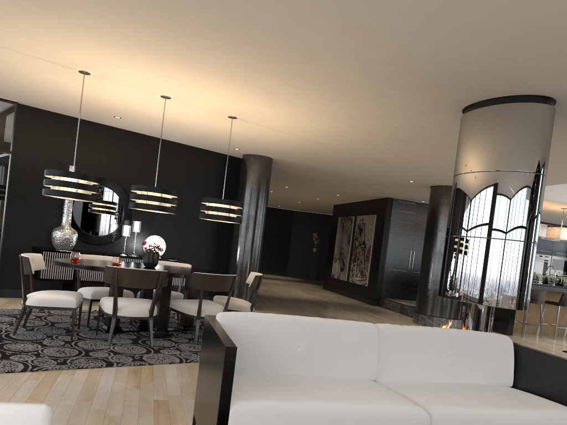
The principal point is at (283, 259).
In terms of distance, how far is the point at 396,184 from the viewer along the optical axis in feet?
32.5

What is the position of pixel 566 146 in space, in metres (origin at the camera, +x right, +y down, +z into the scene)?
(3.26, -1.30, 5.64)

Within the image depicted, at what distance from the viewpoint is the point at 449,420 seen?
7.64 ft

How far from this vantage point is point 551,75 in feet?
12.2

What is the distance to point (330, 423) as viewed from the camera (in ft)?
7.07

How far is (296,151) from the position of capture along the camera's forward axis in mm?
7871

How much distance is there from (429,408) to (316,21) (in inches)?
101

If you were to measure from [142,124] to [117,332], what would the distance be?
337 centimetres

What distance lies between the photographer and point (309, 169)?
9.45 metres

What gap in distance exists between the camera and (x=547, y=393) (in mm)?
2868

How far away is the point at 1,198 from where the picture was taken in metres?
6.80

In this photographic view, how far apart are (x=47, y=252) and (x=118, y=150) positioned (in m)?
2.02

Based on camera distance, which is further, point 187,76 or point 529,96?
point 187,76

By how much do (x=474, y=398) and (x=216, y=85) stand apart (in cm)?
384

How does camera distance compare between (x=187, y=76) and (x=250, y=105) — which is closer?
(x=187, y=76)

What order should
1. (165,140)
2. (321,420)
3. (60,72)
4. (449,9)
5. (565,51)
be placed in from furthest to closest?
(165,140)
(60,72)
(565,51)
(449,9)
(321,420)

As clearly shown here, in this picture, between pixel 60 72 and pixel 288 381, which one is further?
pixel 60 72

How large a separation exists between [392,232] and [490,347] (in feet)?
30.6

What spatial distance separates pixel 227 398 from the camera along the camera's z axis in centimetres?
206

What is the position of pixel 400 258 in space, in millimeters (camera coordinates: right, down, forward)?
(2937, -29, 12319)

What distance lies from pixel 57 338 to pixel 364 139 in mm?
4390

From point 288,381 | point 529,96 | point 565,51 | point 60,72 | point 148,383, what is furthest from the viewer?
point 60,72

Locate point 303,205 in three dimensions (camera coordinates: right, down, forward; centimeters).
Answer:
(72, -191, 1735)
